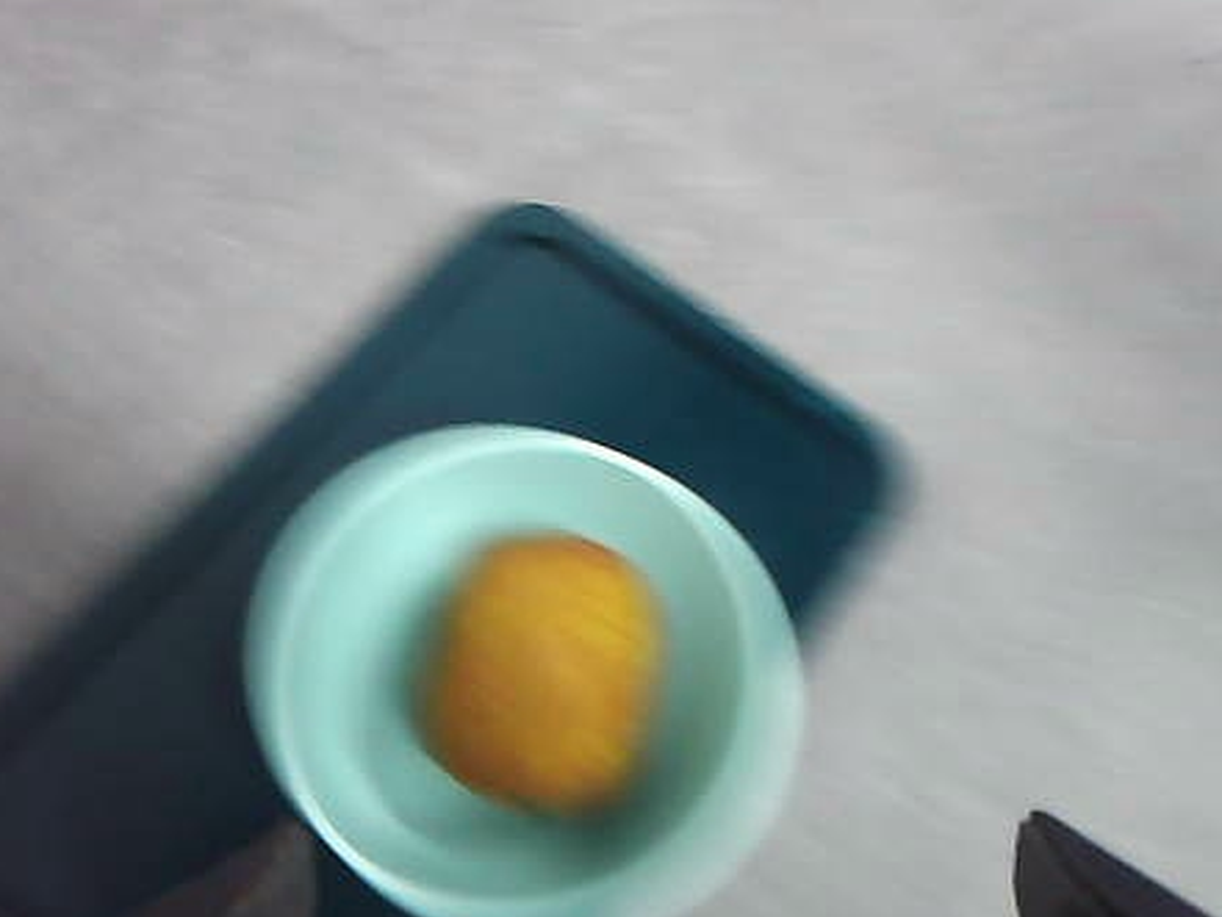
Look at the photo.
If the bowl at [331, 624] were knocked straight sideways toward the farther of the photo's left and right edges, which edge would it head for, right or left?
right
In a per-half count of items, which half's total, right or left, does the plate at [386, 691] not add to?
right
